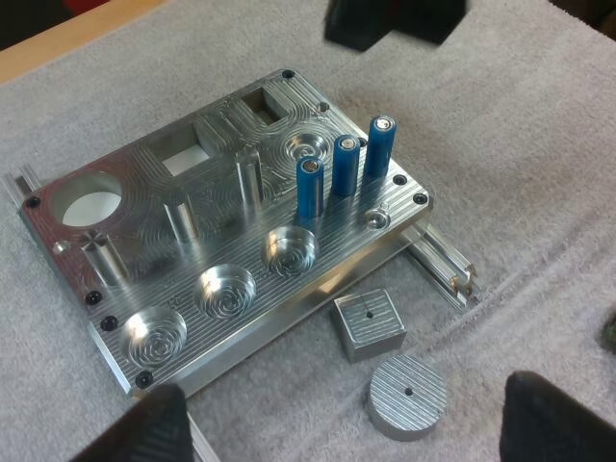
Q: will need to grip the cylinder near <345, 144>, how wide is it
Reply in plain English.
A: A gripper closing on the cylinder near <345, 144> needs an opening of about 0.017 m.
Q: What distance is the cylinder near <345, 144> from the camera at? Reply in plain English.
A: Measured from the camera, the cylinder near <345, 144> is 0.390 m away.
